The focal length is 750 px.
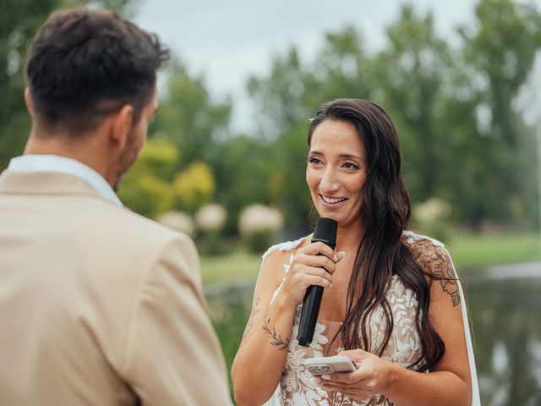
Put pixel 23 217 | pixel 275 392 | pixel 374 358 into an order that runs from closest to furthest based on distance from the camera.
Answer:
1. pixel 23 217
2. pixel 374 358
3. pixel 275 392

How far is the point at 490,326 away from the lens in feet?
43.8

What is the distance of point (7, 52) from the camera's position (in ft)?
44.6

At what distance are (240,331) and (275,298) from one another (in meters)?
7.30

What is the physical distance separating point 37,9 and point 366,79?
25968 millimetres

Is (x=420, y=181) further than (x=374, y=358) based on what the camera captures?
Yes

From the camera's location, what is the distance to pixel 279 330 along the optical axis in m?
2.89

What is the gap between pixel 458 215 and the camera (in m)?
38.5

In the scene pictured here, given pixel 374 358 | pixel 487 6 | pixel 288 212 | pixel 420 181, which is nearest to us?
pixel 374 358

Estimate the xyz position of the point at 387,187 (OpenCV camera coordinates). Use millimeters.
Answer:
(474, -63, 3041)

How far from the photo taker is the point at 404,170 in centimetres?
328

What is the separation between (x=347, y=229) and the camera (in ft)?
10.2

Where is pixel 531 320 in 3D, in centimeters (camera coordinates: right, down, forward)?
(481, 218, 1385)

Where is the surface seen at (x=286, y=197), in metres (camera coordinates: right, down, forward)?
(0.98, -0.33, 44.41)

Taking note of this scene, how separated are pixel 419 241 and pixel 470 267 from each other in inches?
993

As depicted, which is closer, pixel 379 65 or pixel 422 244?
pixel 422 244

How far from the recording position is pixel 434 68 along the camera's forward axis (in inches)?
1443

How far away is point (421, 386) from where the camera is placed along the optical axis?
9.04 feet

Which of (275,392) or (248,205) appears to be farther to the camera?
(248,205)

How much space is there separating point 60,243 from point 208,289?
22746mm

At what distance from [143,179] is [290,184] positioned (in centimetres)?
1120

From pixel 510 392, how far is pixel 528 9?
83.3 feet

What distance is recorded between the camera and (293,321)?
2.95 meters
